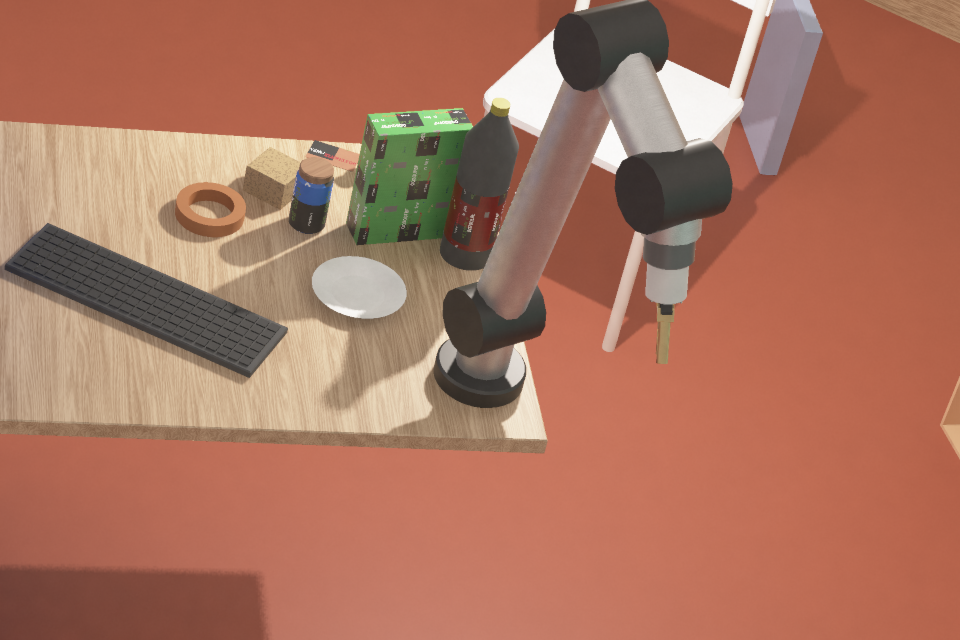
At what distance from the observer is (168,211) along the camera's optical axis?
14.328 feet

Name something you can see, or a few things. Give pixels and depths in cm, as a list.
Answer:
- box (271, 177): 440.0 cm
- bottle (480, 189): 429.0 cm

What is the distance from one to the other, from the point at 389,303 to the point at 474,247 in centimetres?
18.6

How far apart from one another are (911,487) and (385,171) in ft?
5.550

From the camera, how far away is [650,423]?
5.500m

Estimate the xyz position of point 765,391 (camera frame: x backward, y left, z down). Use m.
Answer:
(-5.648, -0.604, 0.151)

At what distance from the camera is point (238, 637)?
4.838m

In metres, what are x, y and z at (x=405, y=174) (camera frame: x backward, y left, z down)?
(-4.323, 0.121, -0.236)

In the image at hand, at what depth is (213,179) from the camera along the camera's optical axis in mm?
4454

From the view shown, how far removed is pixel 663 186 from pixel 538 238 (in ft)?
1.278

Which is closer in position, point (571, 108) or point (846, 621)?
point (571, 108)

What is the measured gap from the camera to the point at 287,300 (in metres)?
4.253

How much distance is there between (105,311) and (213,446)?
109.9 centimetres

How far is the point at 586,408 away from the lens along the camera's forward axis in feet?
18.038

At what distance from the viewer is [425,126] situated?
4.291 meters

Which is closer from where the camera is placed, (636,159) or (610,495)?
(636,159)

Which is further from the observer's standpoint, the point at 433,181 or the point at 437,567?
the point at 437,567

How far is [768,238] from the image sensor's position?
6.063 m
